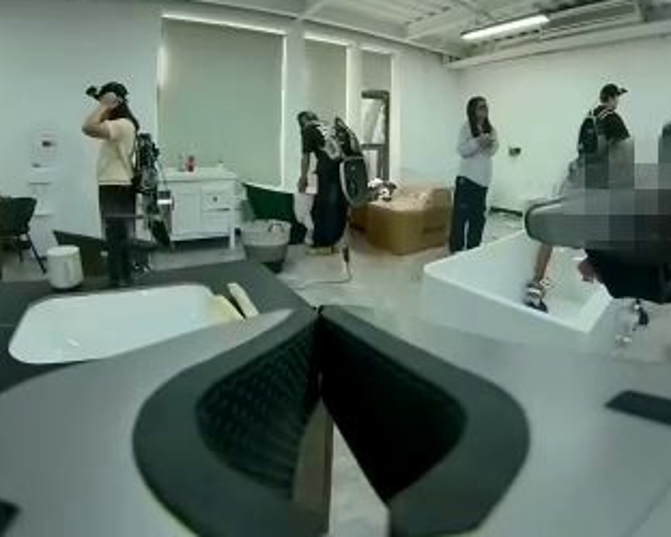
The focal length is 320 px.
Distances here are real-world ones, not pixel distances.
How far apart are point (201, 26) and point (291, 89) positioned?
137.0 cm

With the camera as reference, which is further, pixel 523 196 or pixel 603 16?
pixel 523 196

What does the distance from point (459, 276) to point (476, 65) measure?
480.4cm

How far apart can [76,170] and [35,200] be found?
0.65 m

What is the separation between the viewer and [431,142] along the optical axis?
4.99 metres

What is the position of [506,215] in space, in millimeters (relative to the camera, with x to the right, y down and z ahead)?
(2716, -697, 4885)

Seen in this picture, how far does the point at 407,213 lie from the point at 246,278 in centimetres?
253.8

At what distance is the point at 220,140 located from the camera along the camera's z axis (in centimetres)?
339.1

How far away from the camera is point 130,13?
2244mm

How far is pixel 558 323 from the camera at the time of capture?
1024 mm

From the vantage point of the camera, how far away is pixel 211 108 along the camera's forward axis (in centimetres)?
319.5

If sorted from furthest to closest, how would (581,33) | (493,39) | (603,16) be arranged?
(493,39) → (581,33) → (603,16)

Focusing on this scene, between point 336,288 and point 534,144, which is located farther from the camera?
point 534,144

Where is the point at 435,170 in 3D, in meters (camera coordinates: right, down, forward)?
(1.714, -1.569, 5.209)

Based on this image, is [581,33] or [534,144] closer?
[581,33]

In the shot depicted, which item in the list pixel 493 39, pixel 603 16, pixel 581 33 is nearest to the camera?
pixel 603 16

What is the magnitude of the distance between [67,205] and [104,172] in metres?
1.39

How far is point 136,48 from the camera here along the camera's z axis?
8.031ft

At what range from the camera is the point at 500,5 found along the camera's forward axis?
2626mm

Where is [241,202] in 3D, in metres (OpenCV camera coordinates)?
(-1.085, -0.722, 3.629)

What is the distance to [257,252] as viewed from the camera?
8.718 feet

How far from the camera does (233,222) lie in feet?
10.62

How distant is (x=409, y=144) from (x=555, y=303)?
3707mm
